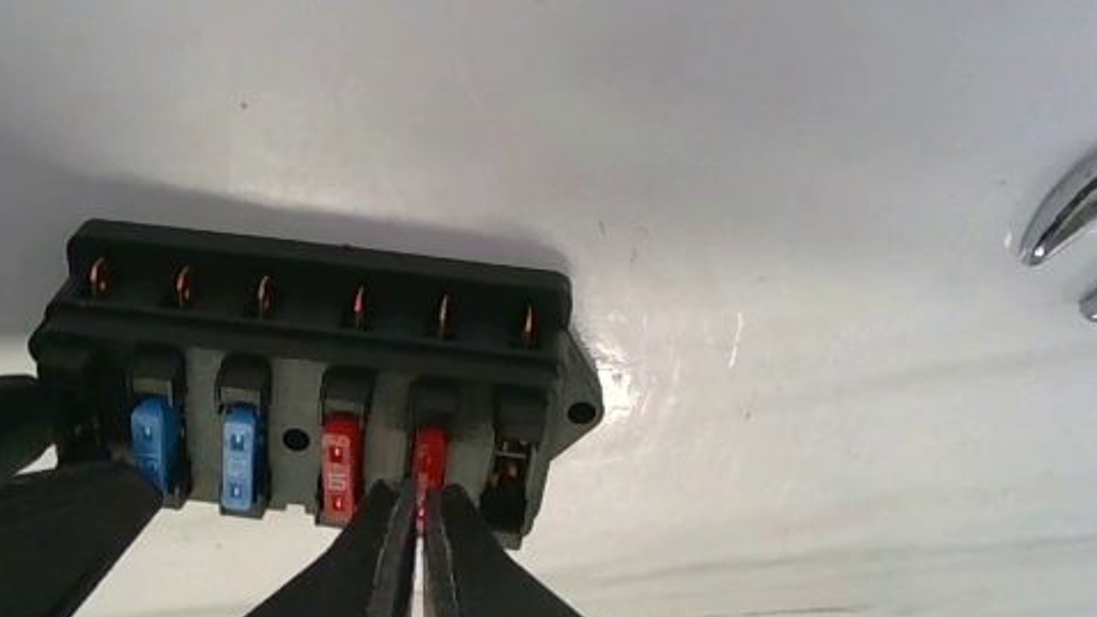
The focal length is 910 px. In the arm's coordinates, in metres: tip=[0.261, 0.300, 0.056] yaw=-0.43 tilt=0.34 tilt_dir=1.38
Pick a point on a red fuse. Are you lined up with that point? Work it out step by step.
Red fuse: at (343, 431)
Spot straight below the gripper: (405, 473)
Gap right in the image: about -0.010 m
Gap up in the image: about 0.008 m
Image right, in the arm's axes = (cos(yaw), sin(yaw)) = (cos(-0.43), sin(-0.43)) = (0.909, -0.417)
Image up, in the arm's axes = (-sin(yaw), cos(yaw)) = (0.417, 0.909)
Move = gap right * image right + gap up * image up = -0.010 * (0.909, -0.417) + 0.008 * (0.417, 0.909) = (-0.006, 0.011) m
New position = tip + move = (0.261, 0.300) + (-0.006, 0.011) = (0.255, 0.311) m
Length of the move = sqrt((-0.006)^2 + 0.011^2) = 0.013 m
Lined up (within 0.02 m)? 0.013 < 0.02, so yes
